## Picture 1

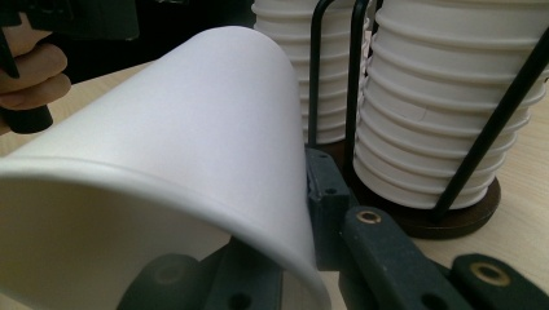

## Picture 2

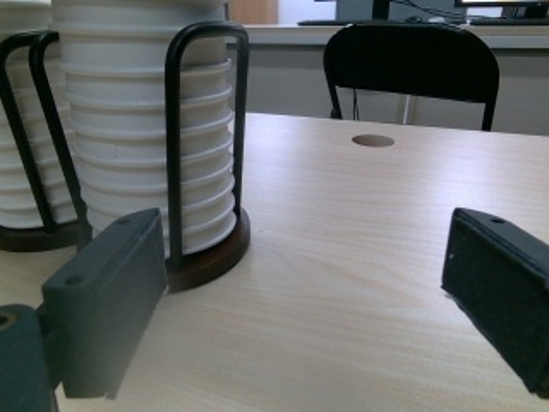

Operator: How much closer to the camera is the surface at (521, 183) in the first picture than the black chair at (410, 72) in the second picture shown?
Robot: 0.703 meters
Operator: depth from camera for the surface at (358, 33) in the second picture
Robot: 0.915 meters
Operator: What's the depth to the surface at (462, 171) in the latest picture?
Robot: 0.355 meters
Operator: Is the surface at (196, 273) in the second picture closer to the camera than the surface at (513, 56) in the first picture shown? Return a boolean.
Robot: False
